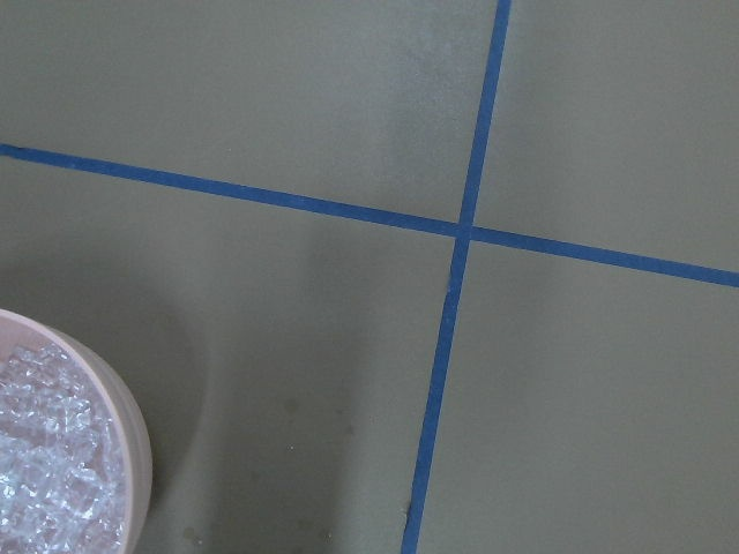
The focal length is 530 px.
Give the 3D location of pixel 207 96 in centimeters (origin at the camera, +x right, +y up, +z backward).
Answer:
(-12.2, 13.3, -39.7)

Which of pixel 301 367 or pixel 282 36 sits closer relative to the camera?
pixel 301 367

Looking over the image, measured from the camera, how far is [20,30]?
1.339 feet

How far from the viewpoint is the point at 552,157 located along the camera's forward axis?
1.259ft

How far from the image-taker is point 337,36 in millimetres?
400

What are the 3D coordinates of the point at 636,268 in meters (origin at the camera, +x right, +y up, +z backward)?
(0.185, 0.005, -0.372)

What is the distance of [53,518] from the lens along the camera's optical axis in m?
0.315

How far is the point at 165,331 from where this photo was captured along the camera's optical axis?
37.5 cm

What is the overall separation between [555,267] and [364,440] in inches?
7.03

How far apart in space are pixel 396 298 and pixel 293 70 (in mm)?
186

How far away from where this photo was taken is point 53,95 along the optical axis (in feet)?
1.314

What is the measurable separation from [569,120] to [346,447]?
0.280 m

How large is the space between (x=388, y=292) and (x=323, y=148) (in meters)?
0.116

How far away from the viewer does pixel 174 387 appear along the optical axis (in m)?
0.370

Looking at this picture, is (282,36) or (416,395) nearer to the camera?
(416,395)

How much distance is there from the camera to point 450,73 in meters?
0.394

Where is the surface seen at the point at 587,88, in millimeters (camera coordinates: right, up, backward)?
(158, 137, -390)

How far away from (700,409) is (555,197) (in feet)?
0.565

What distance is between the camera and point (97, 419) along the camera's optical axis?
0.330 meters

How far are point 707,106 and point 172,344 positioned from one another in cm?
41.9
